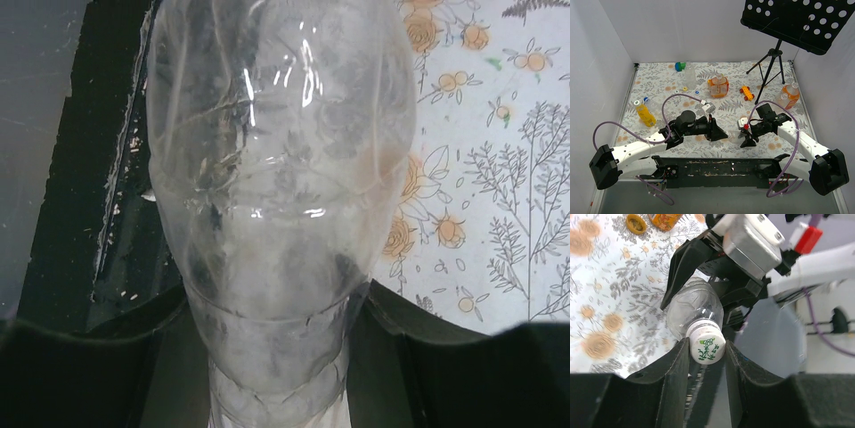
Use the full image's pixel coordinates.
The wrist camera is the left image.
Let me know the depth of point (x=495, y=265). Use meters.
Roughly 0.224 meters from the viewpoint.
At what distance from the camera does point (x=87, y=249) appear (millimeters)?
253 millimeters from the camera.
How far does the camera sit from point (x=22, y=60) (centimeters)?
Somewhere near 27.9 centimeters.
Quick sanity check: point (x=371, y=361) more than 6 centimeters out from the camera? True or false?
True
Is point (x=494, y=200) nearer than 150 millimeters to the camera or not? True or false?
False
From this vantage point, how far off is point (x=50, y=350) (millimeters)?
Roughly 40 millimeters from the viewpoint.
